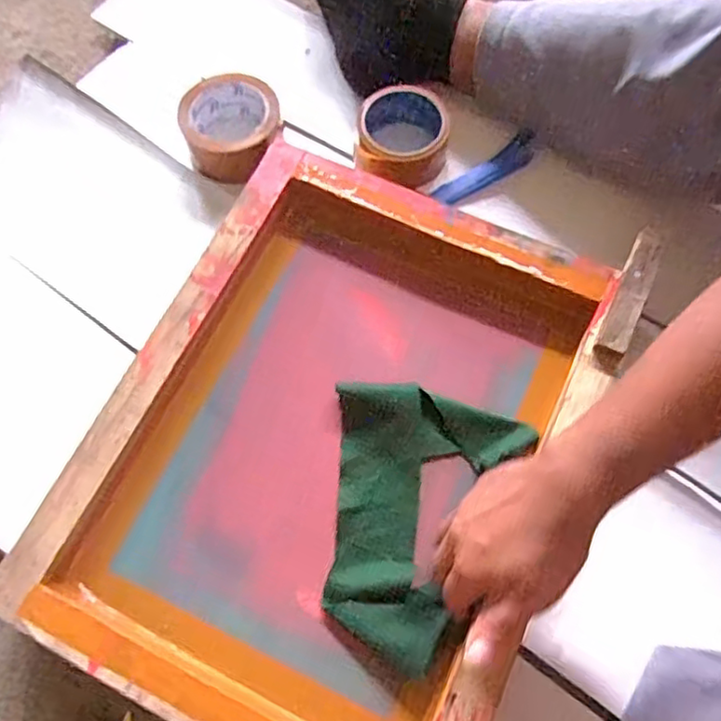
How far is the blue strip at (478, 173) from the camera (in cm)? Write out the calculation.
Edges: (437, 201), (533, 135)
Actual size: about 11.8 cm
Size in the image = sqrt((533 - 437)^2 + (201 - 135)^2) = 116 px
Focal length: about 640 px
Distance = focal length * actual size / size in the image = 640 * 11.8 / 116 = 65.1 cm
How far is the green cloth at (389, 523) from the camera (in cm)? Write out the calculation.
Edges: (515, 420), (394, 669)
Actual size: about 22.5 cm
Size in the image = sqrt((515 - 394)^2 + (669 - 420)^2) = 277 px
Distance = focal length * actual size / size in the image = 640 * 22.5 / 277 = 52.0 cm
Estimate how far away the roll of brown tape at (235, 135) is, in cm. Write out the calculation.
Edges: (228, 73), (229, 184)
Actual size: about 11.1 cm
Size in the image = sqrt((229 - 228)^2 + (184 - 73)^2) = 111 px
Distance = focal length * actual size / size in the image = 640 * 11.1 / 111 = 64.0 cm
